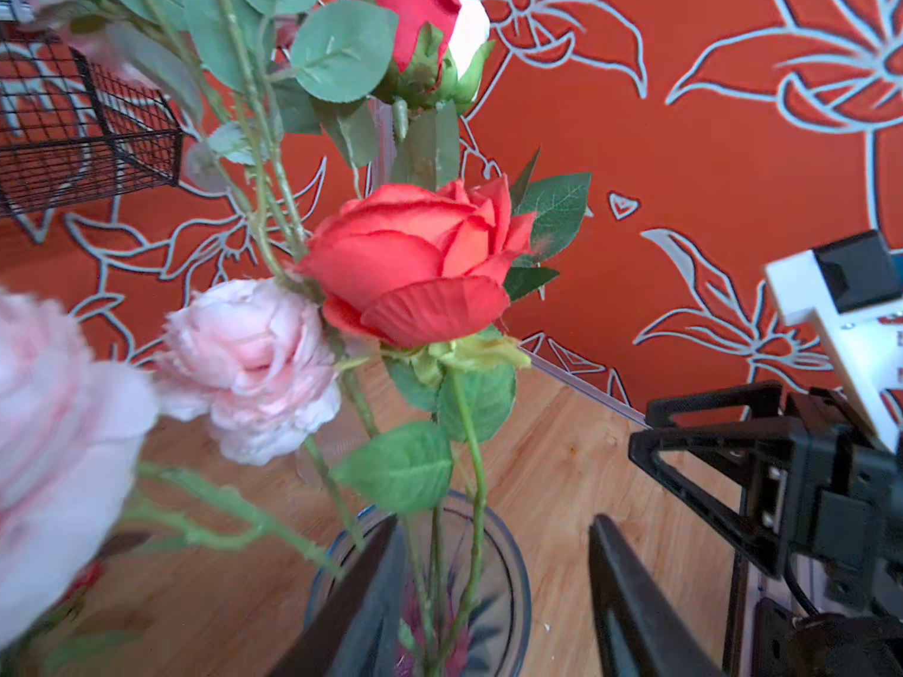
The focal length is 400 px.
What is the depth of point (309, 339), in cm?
14.6
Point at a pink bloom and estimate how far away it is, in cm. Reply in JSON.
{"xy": [36, 419], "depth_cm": 7.2}
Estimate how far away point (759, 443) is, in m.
0.182
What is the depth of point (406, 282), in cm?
12.3
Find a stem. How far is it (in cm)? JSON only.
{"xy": [454, 375], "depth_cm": 15.4}
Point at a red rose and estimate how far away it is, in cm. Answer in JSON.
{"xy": [410, 256], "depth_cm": 12.1}
